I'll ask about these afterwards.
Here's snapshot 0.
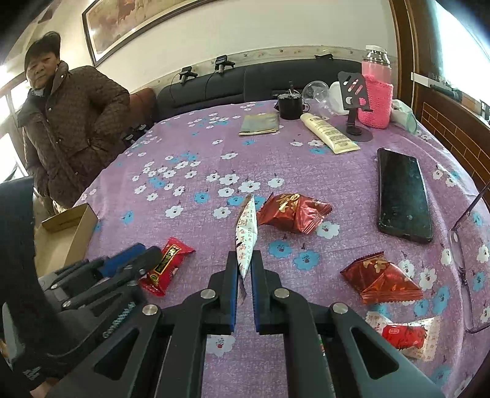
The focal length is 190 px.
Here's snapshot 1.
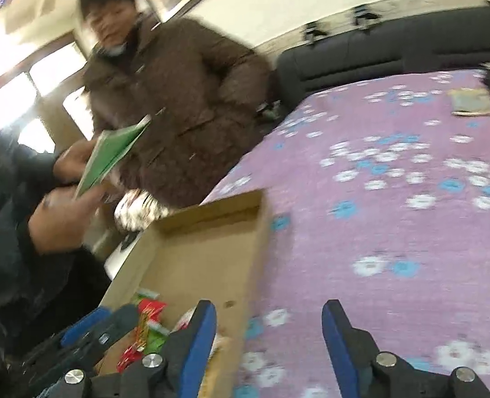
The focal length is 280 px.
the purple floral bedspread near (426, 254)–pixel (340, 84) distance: 143.5 cm
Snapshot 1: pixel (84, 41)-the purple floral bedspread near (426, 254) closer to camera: the purple floral bedspread near (426, 254)
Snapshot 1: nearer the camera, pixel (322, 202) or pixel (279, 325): pixel (279, 325)
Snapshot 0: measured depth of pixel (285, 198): 18.5 cm
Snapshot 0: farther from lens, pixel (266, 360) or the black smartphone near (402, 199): the black smartphone near (402, 199)
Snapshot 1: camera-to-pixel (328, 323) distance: 9.6 cm
